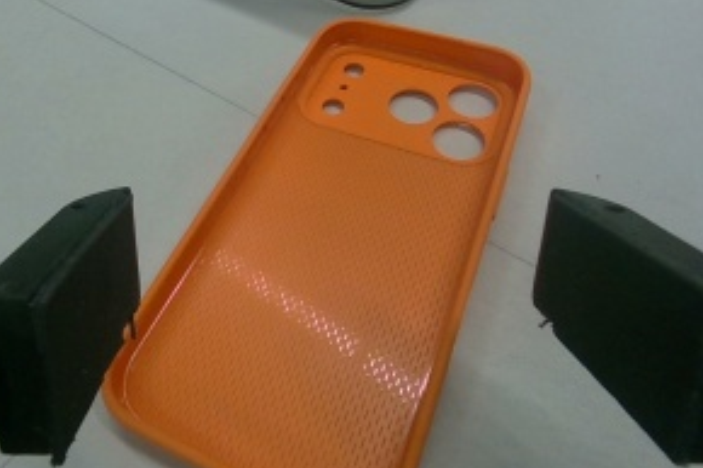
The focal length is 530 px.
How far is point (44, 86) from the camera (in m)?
0.212
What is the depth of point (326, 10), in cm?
22.5
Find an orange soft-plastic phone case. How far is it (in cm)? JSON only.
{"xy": [275, 379], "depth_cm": 13.1}
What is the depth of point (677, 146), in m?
0.167
